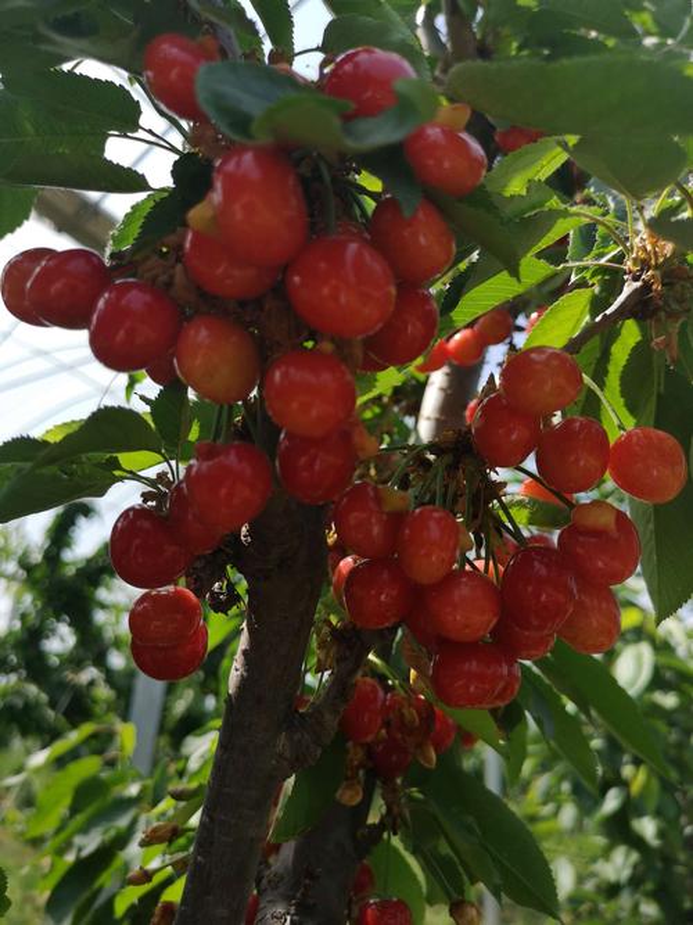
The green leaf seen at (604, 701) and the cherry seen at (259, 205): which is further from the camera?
The green leaf.

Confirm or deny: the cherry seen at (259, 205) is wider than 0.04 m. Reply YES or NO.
NO.

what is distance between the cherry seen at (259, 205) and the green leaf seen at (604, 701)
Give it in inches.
Around 8.9 in.

